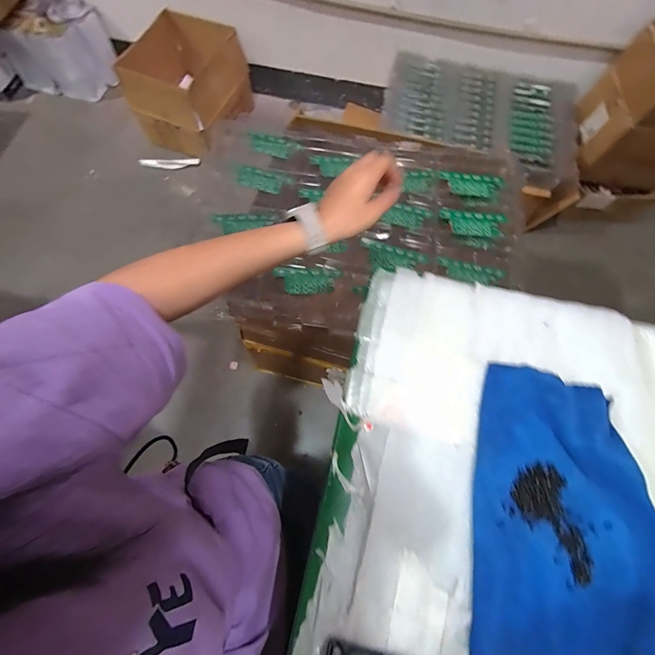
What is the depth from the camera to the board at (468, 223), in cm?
73.1
